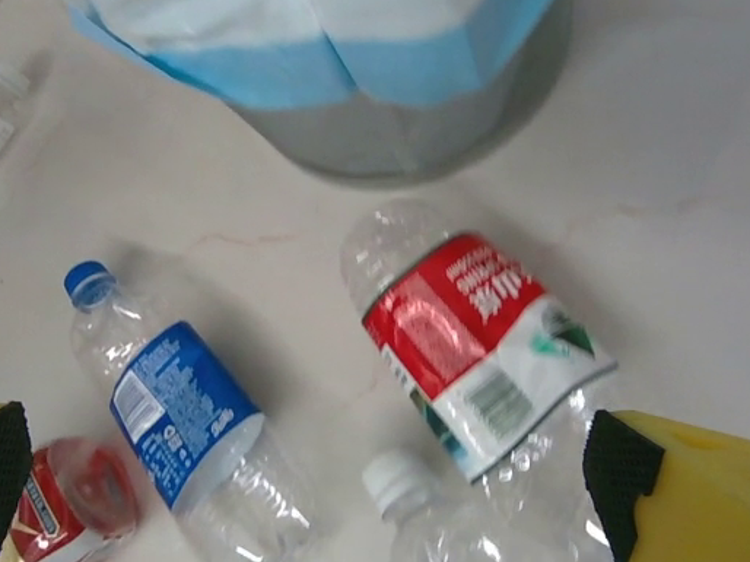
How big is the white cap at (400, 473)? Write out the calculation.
Actual size ≈ 2.8 cm
Edges: (369, 491), (422, 462)
Size in pixels = √((422 − 369)² + (491 − 462)²) = 60 px
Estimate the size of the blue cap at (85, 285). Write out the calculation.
Actual size ≈ 2.9 cm
Edges: (72, 299), (104, 267)
Size in pixels = √((104 − 72)² + (299 − 267)²) = 45 px
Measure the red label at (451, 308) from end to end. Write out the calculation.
Actual size ≈ 7.0 cm
Edges: (400, 359), (505, 257)
Size in pixels = √((505 − 400)² + (359 − 257)²) = 146 px
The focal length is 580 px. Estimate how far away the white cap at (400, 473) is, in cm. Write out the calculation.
Distance from the camera = focal length × actual size ÷ size in pixels = 580 × 2.8 ÷ 60 = 27.1 cm
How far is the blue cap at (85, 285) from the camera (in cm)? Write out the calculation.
Distance from the camera = focal length × actual size ÷ size in pixels = 580 × 2.9 ÷ 45 = 37.4 cm
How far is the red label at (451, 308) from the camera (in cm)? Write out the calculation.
Distance from the camera = focal length × actual size ÷ size in pixels = 580 × 7.0 ÷ 146 = 27.8 cm
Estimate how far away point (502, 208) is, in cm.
32.1
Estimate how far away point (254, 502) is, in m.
0.295
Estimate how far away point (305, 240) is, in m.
0.366
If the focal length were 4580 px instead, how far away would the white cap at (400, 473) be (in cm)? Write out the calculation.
Distance from the camera = focal length × actual size ÷ size in pixels = 4580 × 2.8 ÷ 60 = 213.7 cm
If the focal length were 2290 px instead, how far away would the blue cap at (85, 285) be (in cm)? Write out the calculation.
Distance from the camera = focal length × actual size ÷ size in pixels = 2290 × 2.9 ÷ 45 = 147.6 cm
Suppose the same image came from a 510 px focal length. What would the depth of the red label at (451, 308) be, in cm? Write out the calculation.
Distance from the camera = focal length × actual size ÷ size in pixels = 510 × 7.0 ÷ 146 = 24.5 cm
